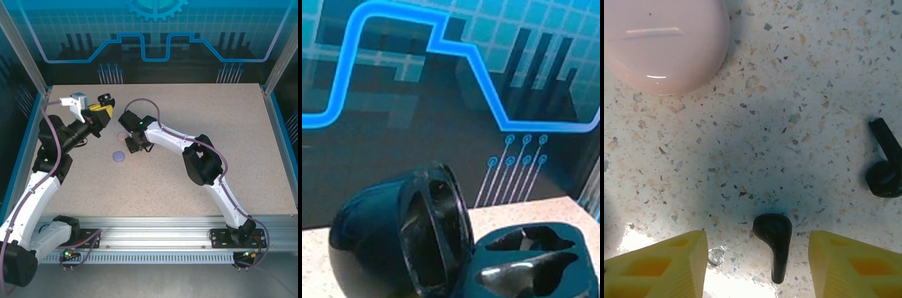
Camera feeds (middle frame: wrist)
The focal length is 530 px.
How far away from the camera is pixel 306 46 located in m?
0.557

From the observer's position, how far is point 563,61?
2.525 ft

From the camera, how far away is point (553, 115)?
2.701ft

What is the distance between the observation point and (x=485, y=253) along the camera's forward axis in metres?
0.086

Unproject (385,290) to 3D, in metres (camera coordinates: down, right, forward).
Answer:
(0.020, -0.009, 0.075)

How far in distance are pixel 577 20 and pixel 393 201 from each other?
2.349ft

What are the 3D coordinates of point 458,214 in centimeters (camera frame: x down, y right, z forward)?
(1.2, 0.2, 9.4)

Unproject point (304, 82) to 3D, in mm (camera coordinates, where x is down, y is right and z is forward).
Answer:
(-69, -149, 576)

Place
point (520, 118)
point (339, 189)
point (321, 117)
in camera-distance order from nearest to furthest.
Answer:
point (321, 117) < point (339, 189) < point (520, 118)

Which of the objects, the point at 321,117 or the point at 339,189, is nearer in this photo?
the point at 321,117

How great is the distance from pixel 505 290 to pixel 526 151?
762 millimetres

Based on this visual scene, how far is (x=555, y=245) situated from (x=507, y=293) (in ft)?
0.046

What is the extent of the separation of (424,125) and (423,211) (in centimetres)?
61.3

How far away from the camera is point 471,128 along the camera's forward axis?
0.742 m

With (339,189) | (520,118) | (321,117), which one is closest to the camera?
(321,117)

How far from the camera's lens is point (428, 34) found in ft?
2.046

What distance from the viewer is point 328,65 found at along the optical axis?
58.0 cm

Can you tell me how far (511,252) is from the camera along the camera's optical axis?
86 millimetres

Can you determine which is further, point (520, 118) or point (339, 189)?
point (520, 118)

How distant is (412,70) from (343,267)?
1.873 ft

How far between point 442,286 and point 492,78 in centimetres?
64.7

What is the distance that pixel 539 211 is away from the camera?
0.886m
